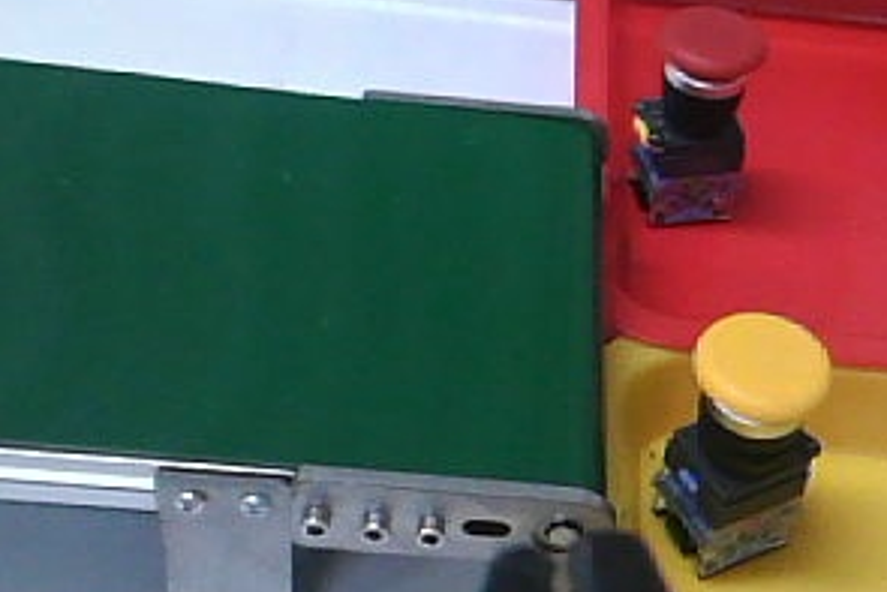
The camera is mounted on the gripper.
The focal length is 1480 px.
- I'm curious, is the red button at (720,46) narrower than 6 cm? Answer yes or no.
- yes
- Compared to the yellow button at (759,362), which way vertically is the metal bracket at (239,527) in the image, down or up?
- down
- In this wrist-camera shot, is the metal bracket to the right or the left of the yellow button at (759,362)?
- left
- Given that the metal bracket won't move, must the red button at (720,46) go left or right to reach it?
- left
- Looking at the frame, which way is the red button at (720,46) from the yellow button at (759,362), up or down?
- up
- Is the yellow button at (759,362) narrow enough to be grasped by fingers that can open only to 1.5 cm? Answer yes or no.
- no
